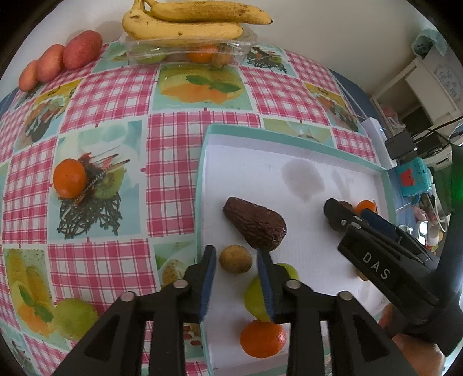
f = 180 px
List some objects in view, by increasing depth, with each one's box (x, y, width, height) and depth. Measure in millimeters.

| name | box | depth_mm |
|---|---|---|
| orange tangerine | [240, 320, 46, 38] | 107 |
| green fruit | [244, 263, 55, 59] | 112 |
| small brown round fruit | [219, 245, 34, 29] | 128 |
| dark brown wrinkled eggplant | [223, 197, 63, 55] | 128 |
| green fruit | [94, 168, 32, 31] | 133 |
| small brown round fruit | [328, 219, 18, 14] | 165 |
| white tray | [196, 124, 199, 252] | 181 |
| white power strip | [361, 117, 36, 53] | 257 |

